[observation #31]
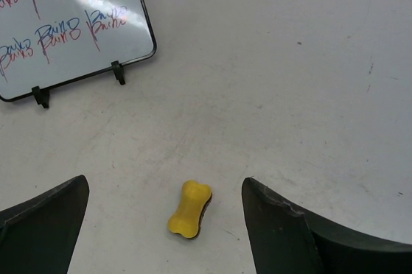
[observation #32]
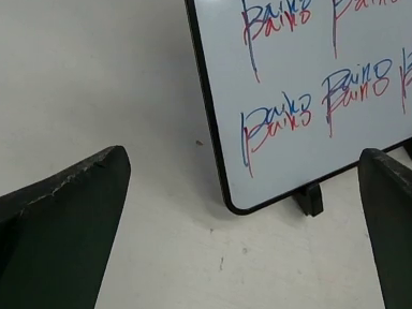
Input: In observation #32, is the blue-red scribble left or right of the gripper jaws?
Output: Right
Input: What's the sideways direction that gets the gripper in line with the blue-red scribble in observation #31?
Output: Left
